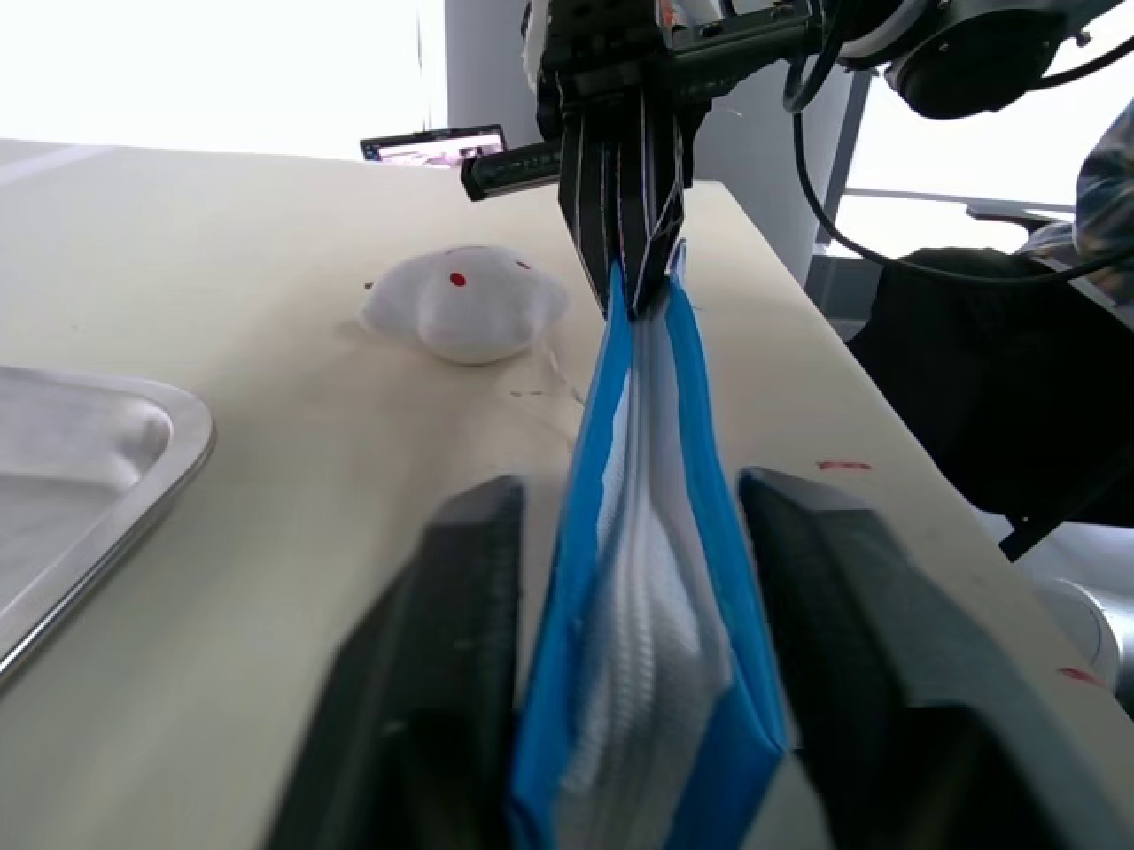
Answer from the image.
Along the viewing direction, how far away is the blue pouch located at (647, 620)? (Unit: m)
0.079 meters.
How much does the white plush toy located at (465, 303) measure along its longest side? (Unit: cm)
9.0 centimeters.
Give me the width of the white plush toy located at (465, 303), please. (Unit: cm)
5.2 centimeters.
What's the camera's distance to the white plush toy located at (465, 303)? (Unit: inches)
11.7 inches.
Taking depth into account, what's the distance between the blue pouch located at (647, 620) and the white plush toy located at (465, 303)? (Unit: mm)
236 millimeters.
